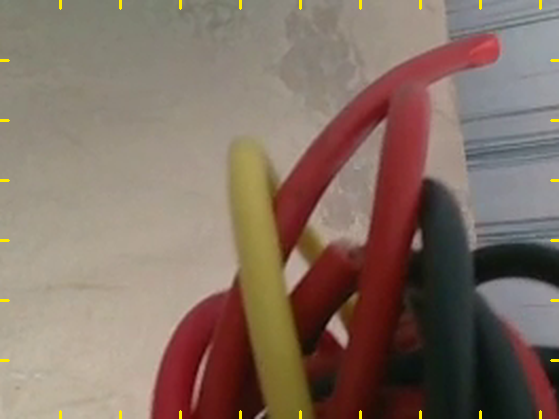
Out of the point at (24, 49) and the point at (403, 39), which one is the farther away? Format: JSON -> {"answer": "point at (403, 39)"}
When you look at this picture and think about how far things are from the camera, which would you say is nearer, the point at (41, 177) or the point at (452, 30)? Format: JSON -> {"answer": "point at (41, 177)"}
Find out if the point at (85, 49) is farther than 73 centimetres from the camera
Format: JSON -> {"answer": false}
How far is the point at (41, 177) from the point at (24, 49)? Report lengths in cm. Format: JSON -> {"answer_cm": 5}
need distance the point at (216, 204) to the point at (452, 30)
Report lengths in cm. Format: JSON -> {"answer_cm": 40}
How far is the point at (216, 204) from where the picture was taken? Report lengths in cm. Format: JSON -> {"answer_cm": 40}
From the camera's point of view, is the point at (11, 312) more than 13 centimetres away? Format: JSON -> {"answer": true}
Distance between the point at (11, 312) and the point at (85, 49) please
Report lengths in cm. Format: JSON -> {"answer_cm": 11}
